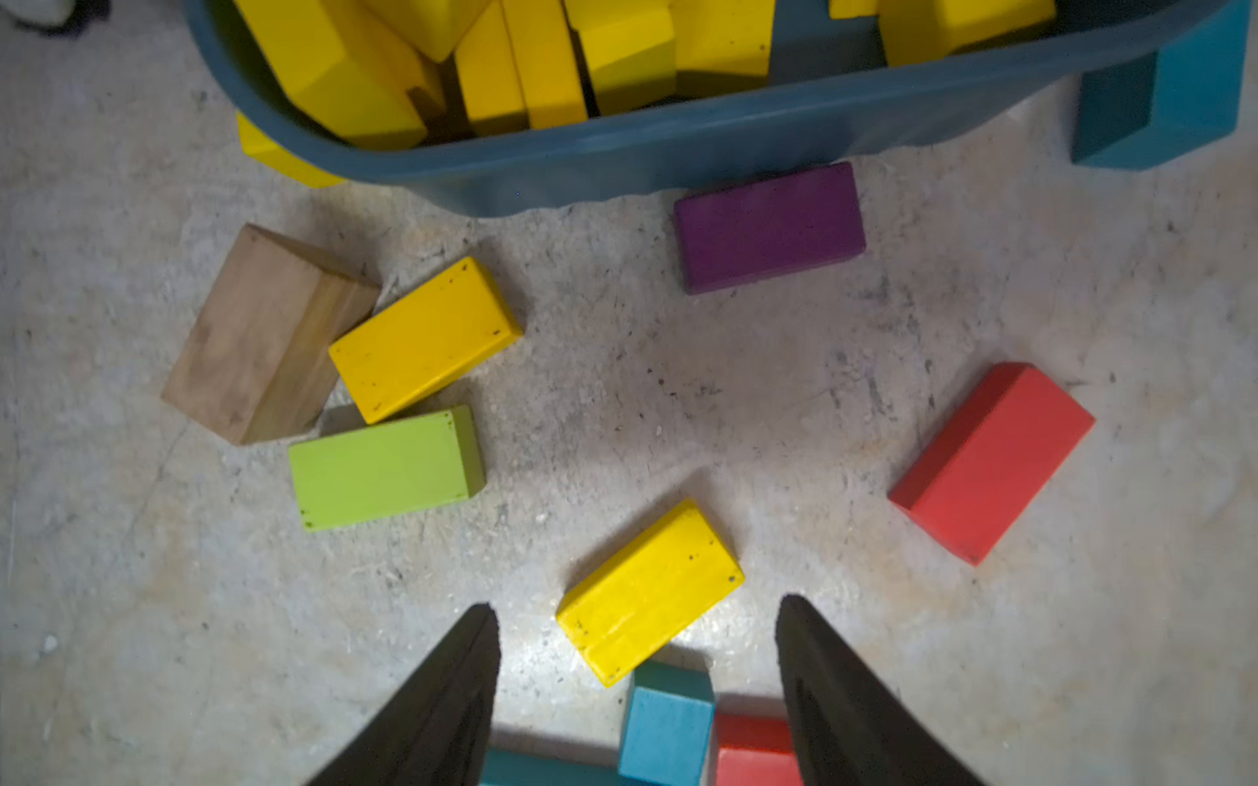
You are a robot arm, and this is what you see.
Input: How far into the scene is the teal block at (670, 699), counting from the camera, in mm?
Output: 148 mm, roughly.
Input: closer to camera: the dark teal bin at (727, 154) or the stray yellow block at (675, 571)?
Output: The dark teal bin is closest.
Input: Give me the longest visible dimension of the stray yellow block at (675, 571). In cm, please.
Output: around 5.9 cm
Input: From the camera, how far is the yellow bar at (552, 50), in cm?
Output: About 11.5 cm from the camera.
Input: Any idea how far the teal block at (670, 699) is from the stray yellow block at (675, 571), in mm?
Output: Straight line: 41 mm.
